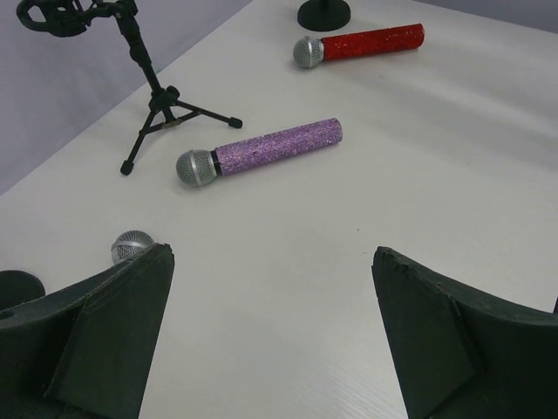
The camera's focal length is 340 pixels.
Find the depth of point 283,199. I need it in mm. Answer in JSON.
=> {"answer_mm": 465}
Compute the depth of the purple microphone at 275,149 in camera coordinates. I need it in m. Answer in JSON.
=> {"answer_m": 0.477}
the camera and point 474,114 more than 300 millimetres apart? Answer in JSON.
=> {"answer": true}
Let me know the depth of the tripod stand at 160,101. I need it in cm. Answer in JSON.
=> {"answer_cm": 50.2}
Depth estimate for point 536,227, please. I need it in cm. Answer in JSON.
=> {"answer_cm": 41.3}
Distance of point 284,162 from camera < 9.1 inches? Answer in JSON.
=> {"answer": false}
